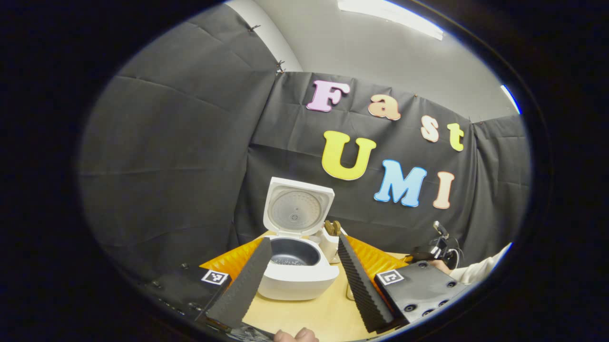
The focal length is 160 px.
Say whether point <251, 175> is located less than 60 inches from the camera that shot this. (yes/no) yes
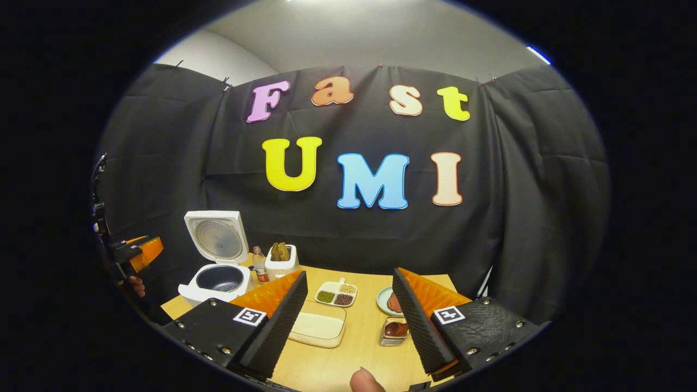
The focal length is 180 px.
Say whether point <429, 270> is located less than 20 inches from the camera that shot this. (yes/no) no
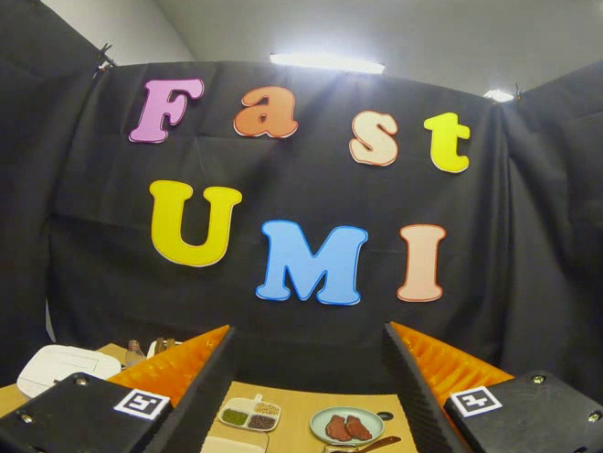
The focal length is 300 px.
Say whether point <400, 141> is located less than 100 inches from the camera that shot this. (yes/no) yes
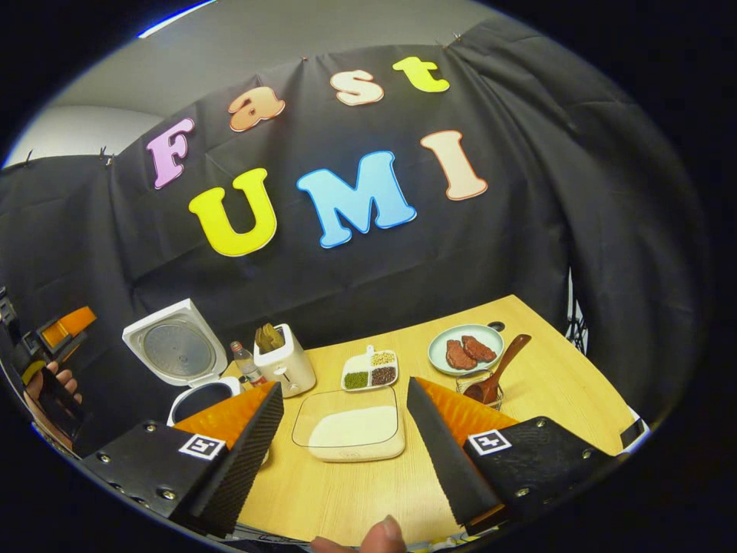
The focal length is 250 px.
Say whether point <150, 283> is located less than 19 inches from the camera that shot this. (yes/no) no
